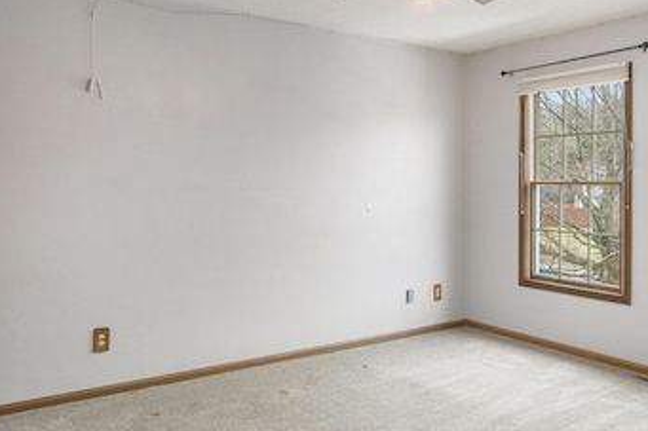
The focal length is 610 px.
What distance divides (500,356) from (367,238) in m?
1.31

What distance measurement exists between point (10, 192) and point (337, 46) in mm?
2428

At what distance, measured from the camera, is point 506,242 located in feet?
16.1

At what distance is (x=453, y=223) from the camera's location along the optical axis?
206 inches

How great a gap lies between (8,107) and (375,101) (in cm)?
254

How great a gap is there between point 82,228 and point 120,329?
2.11ft

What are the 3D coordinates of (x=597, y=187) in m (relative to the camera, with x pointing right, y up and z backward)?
(1.97, 0.21, -4.32)

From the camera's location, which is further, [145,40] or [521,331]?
[521,331]

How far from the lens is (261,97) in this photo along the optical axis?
13.7 ft

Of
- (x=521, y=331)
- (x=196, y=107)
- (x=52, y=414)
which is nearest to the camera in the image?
(x=52, y=414)

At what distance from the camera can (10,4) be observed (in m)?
3.34

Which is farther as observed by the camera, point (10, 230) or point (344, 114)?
point (344, 114)

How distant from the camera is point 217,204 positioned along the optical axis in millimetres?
4032

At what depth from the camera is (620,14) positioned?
13.0 ft

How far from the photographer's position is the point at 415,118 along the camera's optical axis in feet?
16.3

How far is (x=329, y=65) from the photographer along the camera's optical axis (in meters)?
4.50

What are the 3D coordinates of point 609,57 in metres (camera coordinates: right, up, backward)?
(1.97, 1.09, -4.12)

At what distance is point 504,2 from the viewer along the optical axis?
146 inches

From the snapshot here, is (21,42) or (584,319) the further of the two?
(584,319)

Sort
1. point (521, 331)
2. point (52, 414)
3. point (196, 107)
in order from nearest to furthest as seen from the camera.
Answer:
point (52, 414) → point (196, 107) → point (521, 331)

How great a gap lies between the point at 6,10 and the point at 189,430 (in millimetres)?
2425

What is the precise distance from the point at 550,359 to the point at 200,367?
242 centimetres

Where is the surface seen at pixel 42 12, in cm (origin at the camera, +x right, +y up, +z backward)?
(-155, 112, -343)
